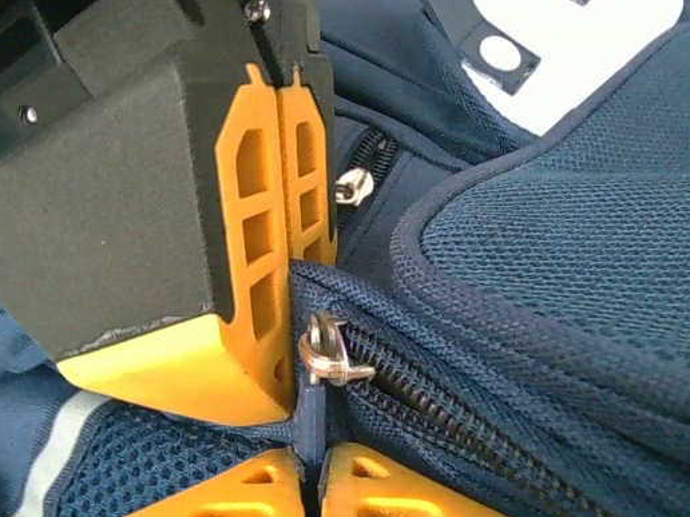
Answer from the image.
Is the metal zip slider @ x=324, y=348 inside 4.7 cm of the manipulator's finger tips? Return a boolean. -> True
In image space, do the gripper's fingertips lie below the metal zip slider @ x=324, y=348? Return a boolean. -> True
